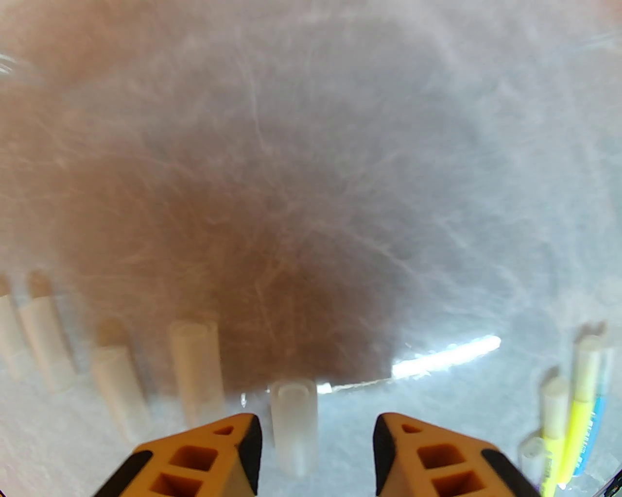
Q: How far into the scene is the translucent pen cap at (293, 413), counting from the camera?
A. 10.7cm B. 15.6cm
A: A
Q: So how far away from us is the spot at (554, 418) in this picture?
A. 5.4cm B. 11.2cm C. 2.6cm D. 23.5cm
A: B
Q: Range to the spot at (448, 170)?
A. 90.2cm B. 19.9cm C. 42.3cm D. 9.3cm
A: D
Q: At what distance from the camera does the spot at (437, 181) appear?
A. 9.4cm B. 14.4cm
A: A
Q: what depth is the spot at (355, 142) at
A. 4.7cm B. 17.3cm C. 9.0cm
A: C
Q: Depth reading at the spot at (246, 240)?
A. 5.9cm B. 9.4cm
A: B
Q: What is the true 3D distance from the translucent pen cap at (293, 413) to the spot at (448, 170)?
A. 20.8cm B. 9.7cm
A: B
